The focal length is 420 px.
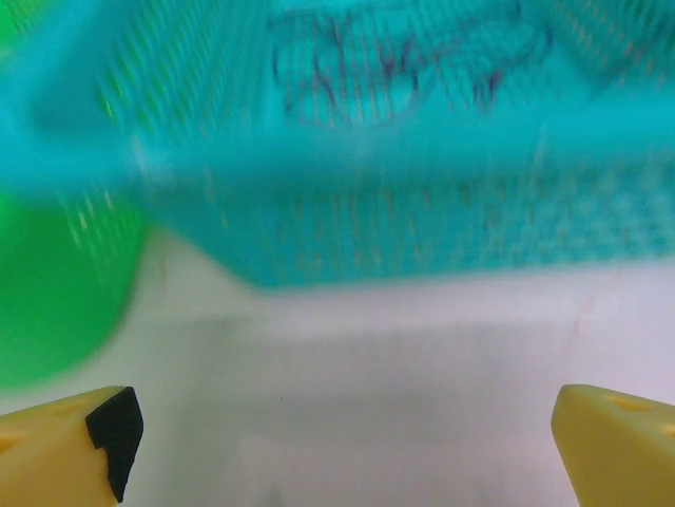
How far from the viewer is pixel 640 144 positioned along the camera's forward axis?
0.070 m

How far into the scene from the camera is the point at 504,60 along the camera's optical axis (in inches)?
10.46

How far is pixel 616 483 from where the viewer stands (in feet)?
0.244

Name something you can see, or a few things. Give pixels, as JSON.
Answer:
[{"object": "black cable", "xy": [401, 63]}]

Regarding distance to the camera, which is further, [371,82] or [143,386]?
[371,82]

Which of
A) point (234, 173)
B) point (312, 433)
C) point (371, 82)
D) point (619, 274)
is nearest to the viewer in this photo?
point (234, 173)

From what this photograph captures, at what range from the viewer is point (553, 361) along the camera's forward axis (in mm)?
153

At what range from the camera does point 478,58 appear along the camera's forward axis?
10.67 inches

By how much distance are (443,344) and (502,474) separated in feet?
0.156

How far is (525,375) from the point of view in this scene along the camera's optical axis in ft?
0.495

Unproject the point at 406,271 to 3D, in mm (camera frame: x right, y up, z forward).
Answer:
(26, -7, 159)

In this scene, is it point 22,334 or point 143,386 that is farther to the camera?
point 143,386

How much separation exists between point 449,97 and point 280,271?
0.545 feet

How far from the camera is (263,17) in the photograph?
12.00 inches

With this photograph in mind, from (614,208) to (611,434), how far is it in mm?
68

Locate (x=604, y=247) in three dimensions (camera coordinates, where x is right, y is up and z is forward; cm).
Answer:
(9.6, 0.2, 14.8)

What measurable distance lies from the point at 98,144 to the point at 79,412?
0.052 m

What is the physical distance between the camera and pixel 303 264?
5.65 inches
